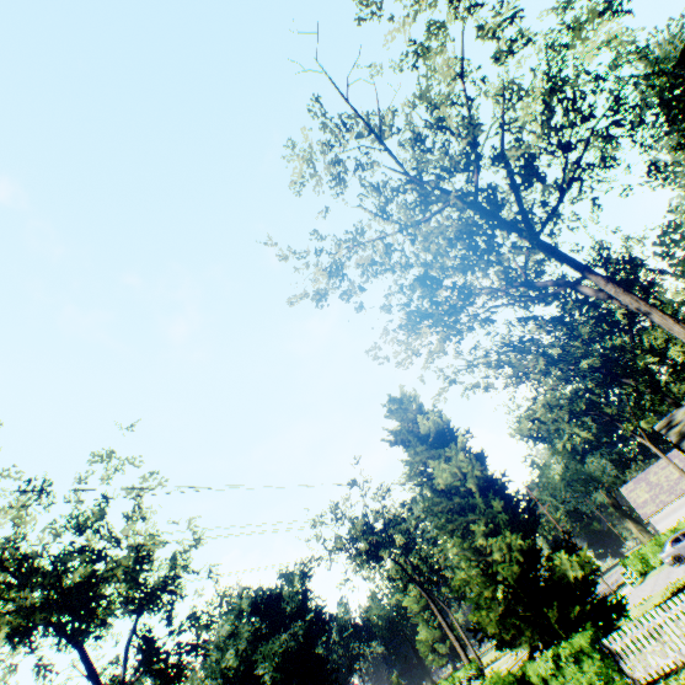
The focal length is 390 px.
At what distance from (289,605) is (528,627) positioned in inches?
1937

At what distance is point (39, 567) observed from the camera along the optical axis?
20362mm

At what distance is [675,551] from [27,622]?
141 ft

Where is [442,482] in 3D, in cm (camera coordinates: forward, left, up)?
(2178, -556, -778)

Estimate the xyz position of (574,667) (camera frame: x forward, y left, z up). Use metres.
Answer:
(12.25, -7.29, -10.16)

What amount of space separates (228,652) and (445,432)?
49.3 m

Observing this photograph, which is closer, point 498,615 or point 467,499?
point 498,615

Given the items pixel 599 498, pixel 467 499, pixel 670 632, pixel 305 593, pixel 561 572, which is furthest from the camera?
pixel 599 498

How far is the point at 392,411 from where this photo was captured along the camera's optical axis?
25.1m

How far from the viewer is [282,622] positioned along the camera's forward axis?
5618 centimetres

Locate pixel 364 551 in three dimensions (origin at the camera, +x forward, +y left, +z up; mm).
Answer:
(45415, -2633, -24156)

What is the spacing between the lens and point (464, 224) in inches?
711

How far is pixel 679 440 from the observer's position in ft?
65.9

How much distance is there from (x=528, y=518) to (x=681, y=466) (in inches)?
1788

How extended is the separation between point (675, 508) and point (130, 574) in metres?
58.2

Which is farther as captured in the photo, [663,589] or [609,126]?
[663,589]

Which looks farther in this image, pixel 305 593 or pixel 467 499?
pixel 305 593

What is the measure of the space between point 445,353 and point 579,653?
546 inches

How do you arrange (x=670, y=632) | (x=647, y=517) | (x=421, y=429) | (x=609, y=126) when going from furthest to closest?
(x=647, y=517) > (x=421, y=429) > (x=609, y=126) > (x=670, y=632)

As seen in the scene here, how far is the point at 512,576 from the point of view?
17996mm

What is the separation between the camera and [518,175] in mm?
14344

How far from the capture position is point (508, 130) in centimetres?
1521

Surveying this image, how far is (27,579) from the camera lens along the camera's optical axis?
22.7 metres
